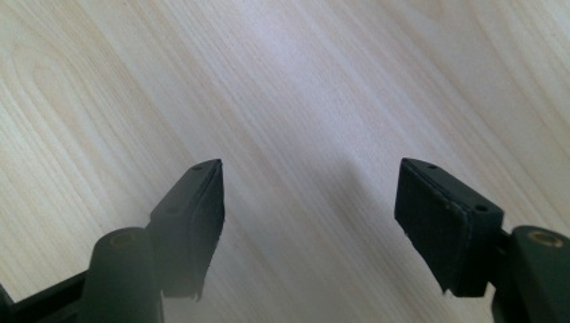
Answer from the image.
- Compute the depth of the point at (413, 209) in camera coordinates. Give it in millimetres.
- The camera is separated from the point at (413, 209) by 91 millimetres.
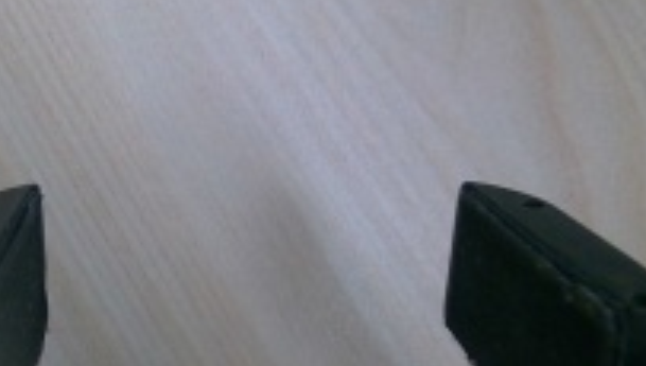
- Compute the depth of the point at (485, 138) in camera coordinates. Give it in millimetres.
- The camera is separated from the point at (485, 138) by 169 millimetres.
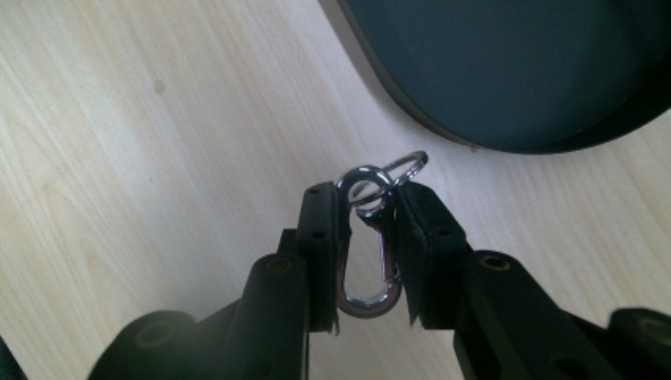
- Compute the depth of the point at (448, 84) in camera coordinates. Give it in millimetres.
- The camera is separated from the point at (448, 84) by 167 millimetres.
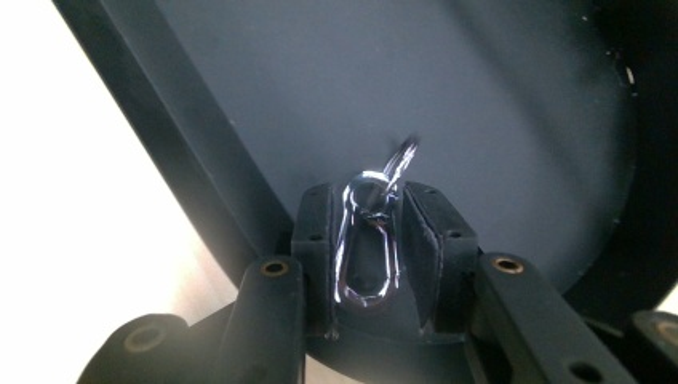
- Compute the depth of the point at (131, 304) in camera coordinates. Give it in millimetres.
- The camera is separated from the point at (131, 304) by 128 millimetres.
